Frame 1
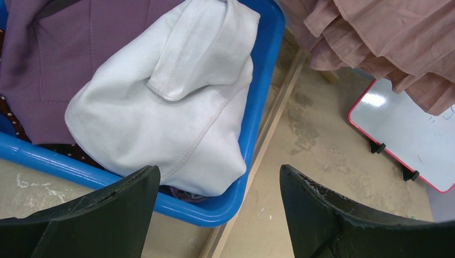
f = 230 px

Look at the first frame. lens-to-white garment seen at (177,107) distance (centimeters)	24.1
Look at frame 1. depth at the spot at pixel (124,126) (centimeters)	21.1
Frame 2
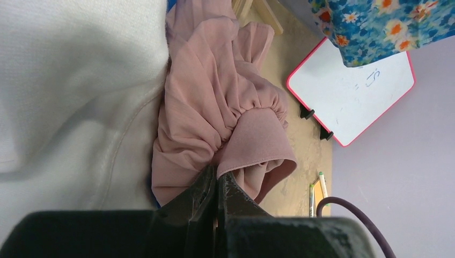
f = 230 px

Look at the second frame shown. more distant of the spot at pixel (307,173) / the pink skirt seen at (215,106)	spot at pixel (307,173)
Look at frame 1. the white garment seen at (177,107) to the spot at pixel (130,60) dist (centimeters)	6.2
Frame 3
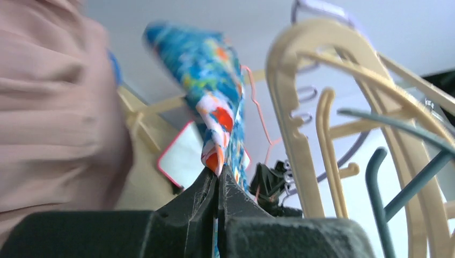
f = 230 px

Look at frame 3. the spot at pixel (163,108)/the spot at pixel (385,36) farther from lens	spot at pixel (385,36)
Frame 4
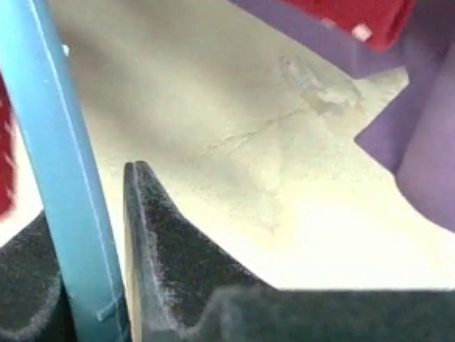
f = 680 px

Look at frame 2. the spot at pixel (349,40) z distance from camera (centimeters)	37.3
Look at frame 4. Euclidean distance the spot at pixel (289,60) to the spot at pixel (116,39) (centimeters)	9.5
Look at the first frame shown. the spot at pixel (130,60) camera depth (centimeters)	21.1
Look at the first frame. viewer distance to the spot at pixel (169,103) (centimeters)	24.2
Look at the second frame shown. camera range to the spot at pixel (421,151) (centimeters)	68.7
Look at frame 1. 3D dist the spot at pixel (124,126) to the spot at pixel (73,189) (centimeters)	15.8
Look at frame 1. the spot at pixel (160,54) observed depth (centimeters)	22.9
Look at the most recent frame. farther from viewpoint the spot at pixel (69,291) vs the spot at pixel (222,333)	spot at pixel (69,291)
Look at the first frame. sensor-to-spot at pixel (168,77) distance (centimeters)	23.3
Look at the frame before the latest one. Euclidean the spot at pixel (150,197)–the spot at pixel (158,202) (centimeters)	4.0
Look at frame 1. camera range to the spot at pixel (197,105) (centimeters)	24.4
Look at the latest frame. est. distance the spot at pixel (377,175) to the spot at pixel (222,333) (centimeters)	34.5
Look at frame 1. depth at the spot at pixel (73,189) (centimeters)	29.6
